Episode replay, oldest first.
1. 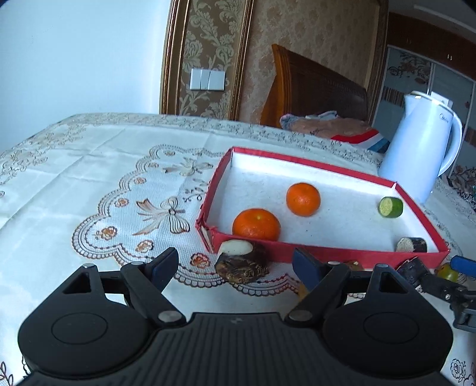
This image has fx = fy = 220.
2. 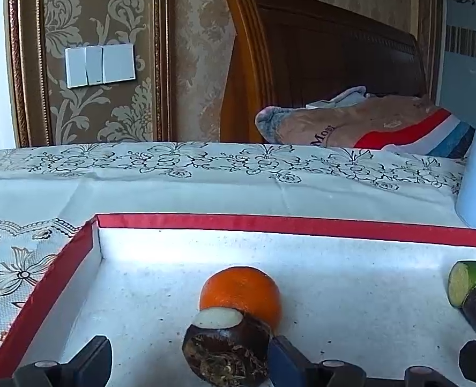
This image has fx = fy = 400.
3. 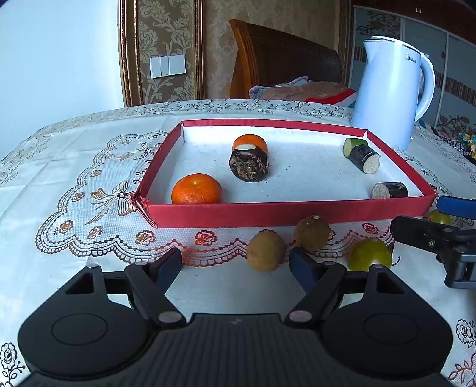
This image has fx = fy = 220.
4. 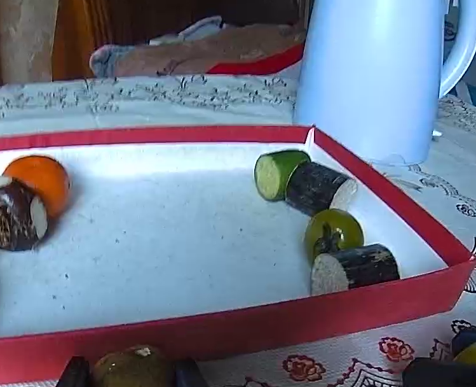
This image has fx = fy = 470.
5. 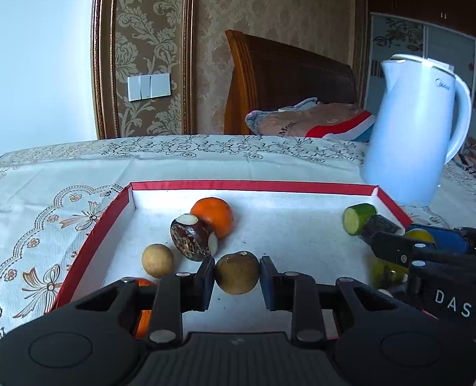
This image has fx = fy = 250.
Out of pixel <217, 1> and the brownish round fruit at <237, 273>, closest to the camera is the brownish round fruit at <237, 273>.
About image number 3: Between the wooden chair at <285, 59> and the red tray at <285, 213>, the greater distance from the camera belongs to the wooden chair.
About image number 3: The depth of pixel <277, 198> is 8.8in.
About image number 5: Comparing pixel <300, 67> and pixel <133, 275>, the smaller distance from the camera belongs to pixel <133, 275>.
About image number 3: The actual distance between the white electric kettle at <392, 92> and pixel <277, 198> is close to 13.8in.
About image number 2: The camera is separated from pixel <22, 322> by 6.3in.
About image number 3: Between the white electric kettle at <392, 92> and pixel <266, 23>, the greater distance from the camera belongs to pixel <266, 23>.
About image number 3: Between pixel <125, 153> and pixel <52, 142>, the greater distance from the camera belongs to pixel <52, 142>.
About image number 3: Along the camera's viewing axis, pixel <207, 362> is 1.7in out.
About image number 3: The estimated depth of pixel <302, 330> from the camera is 2.1in.
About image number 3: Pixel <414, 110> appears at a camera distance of 13.1in.
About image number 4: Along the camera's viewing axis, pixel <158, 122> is 17.8in out.
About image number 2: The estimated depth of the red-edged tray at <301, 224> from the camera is 10.7in.
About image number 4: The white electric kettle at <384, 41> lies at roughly 16.1in from the camera.
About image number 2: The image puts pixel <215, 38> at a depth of 45.1in.
